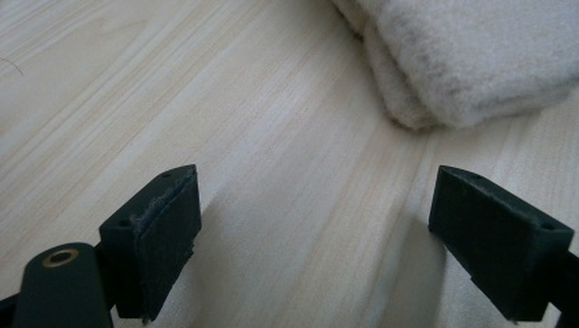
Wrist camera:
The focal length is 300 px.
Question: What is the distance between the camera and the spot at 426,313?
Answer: about 91 mm

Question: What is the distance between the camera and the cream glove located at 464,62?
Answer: about 98 mm

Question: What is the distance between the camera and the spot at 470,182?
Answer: about 76 mm

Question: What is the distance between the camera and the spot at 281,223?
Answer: about 104 mm

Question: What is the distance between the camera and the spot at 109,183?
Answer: about 111 mm

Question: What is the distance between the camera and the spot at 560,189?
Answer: about 111 mm

